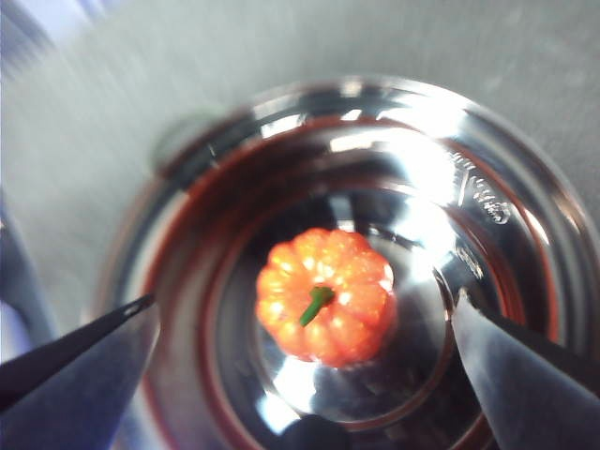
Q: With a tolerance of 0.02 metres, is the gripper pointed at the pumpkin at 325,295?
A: no
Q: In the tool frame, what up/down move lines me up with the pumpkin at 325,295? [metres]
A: down: 0.040
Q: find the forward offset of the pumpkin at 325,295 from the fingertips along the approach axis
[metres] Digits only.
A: 0.072
